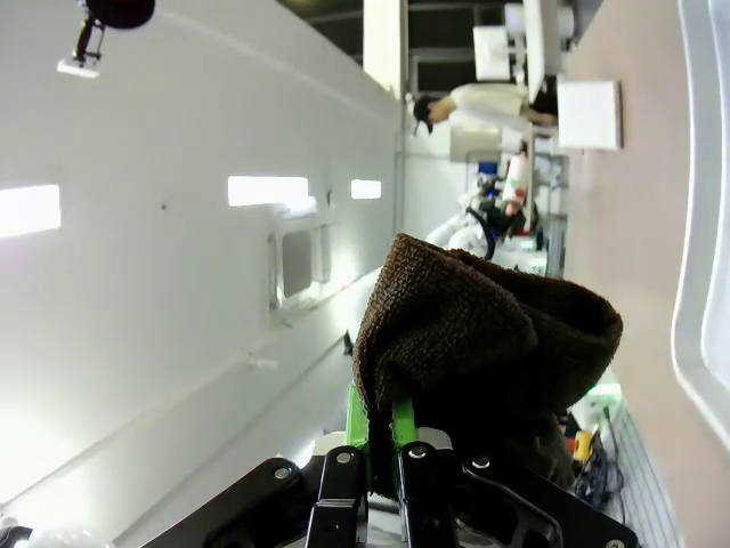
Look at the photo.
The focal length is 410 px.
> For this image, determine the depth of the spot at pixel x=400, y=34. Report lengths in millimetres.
5410
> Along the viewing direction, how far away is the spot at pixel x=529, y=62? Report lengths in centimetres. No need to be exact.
176
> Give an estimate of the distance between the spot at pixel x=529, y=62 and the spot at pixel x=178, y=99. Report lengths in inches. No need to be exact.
75
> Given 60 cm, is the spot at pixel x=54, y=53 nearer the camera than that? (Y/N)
N
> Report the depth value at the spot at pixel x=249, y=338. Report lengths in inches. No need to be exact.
112
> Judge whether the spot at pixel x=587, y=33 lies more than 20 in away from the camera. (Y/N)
Y
